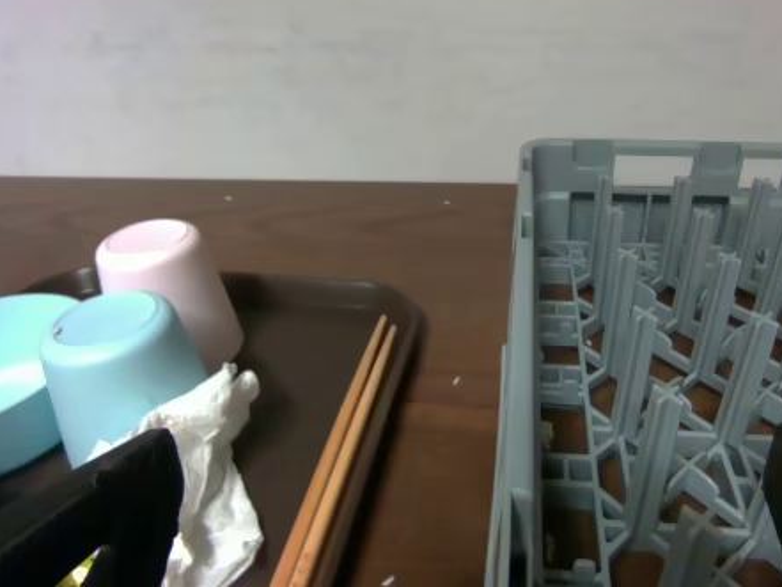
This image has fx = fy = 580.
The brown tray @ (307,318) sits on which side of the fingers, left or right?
I'm going with left.
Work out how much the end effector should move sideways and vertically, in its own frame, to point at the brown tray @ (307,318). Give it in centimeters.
Go 11.9 centimeters left and 13.1 centimeters down.
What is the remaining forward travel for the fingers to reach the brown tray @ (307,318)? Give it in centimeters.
28.1 centimeters along the approach axis.
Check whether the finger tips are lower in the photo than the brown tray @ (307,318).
Yes.
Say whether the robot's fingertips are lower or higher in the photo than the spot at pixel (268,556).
In the photo, the robot's fingertips appear higher than the spot at pixel (268,556).
